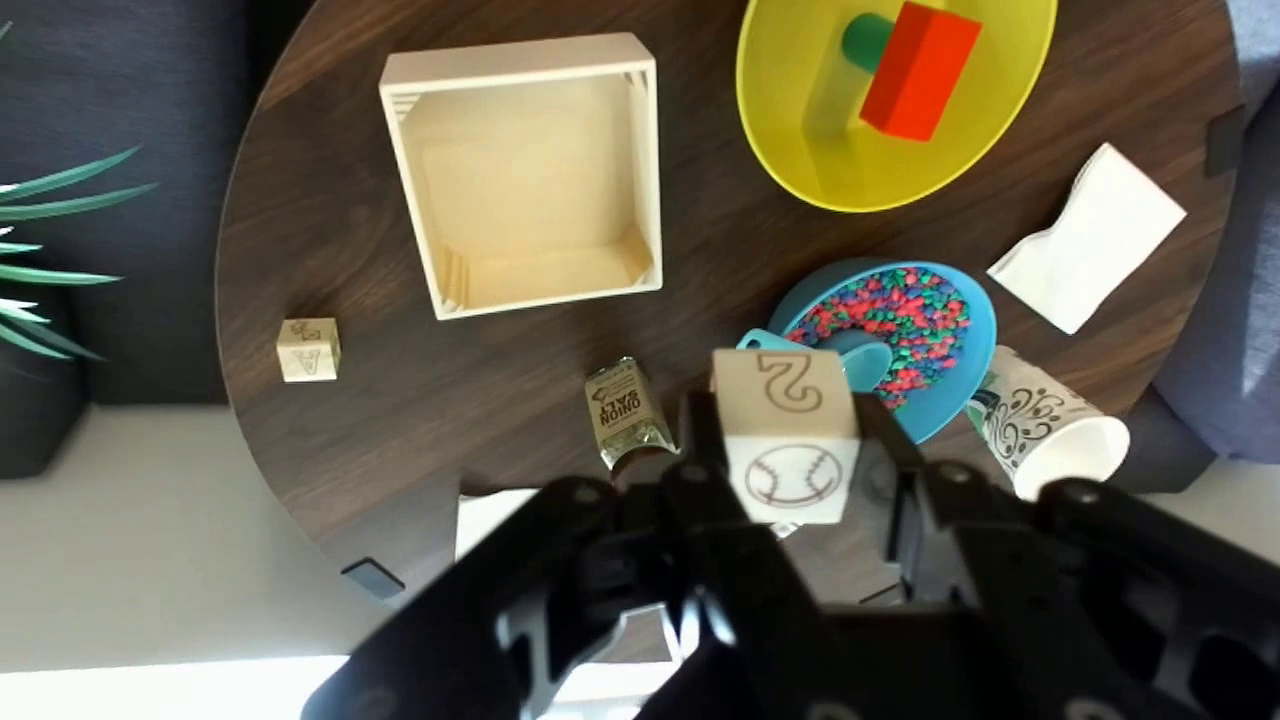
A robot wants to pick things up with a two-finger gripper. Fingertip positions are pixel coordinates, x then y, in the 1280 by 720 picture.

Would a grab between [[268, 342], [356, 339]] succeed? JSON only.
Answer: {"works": true}

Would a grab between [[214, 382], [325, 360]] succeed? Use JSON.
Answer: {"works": false, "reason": "finger_hits_object"}

